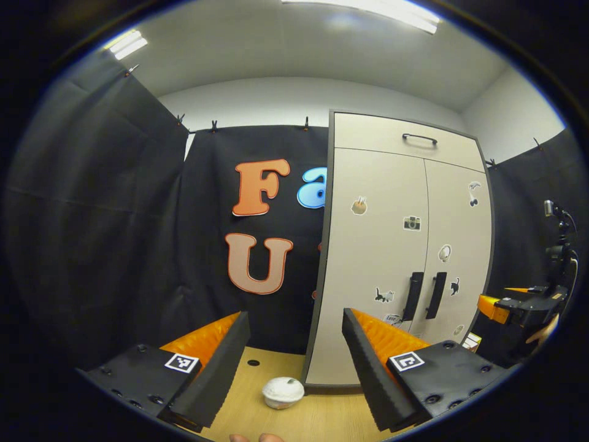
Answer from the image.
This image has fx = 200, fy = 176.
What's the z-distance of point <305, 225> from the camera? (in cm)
I'd estimate 97.6 cm.

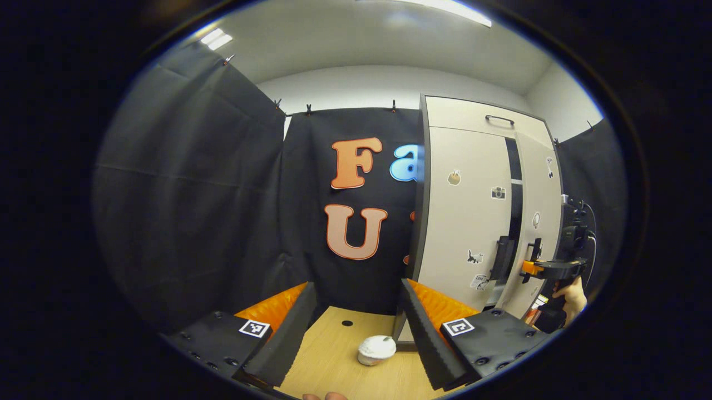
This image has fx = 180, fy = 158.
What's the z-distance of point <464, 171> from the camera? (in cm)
I'd estimate 42.9 cm.

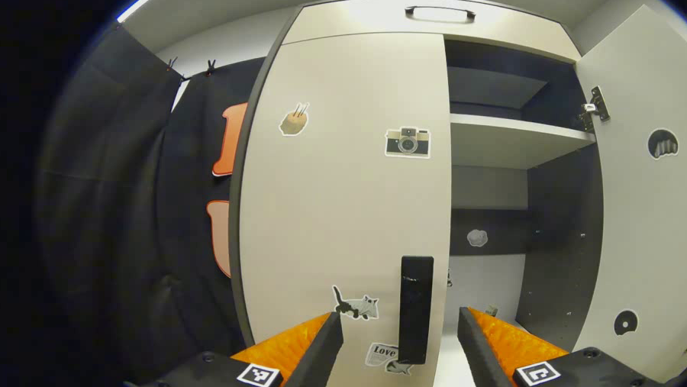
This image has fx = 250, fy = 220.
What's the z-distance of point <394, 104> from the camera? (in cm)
I'd estimate 27.1 cm.

